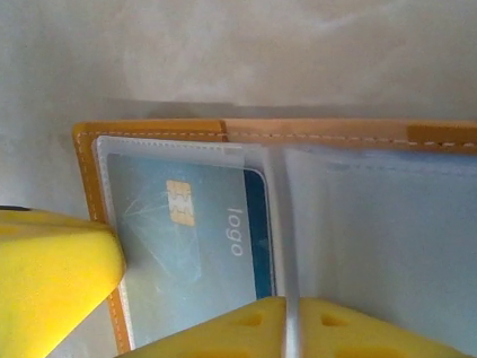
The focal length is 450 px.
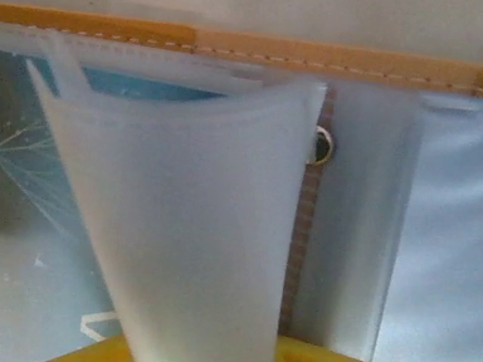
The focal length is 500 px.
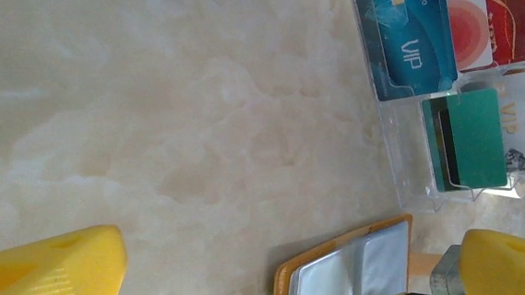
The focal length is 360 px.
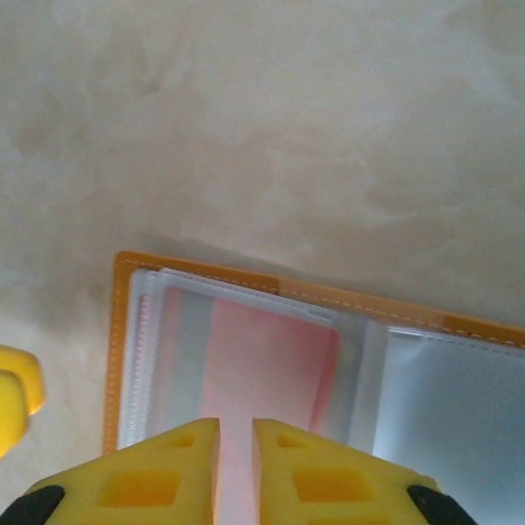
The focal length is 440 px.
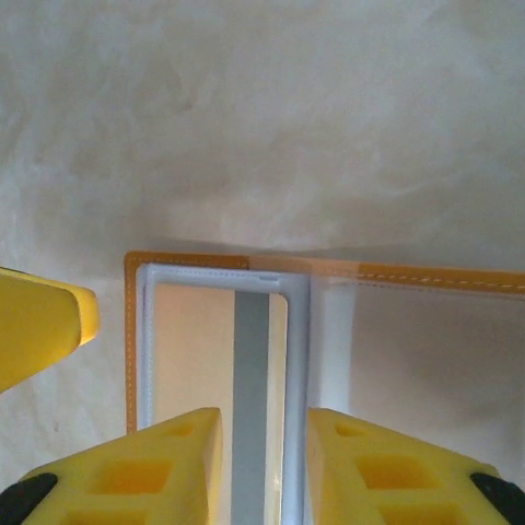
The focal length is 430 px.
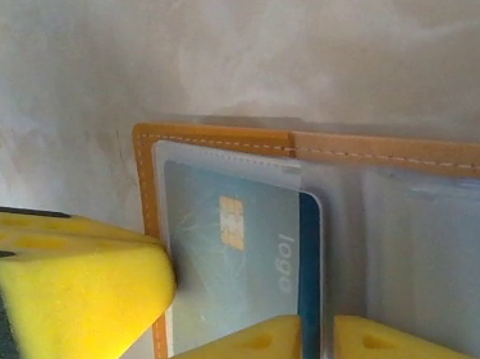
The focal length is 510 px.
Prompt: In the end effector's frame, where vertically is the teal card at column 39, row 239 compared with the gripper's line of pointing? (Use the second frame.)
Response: Up 0.8 inches.

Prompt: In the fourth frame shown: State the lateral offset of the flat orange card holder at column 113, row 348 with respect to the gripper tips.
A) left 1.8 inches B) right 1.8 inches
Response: A

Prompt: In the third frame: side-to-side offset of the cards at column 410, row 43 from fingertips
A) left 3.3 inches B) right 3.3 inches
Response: B

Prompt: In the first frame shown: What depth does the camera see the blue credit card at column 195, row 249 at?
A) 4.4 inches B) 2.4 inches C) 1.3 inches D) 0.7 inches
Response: A

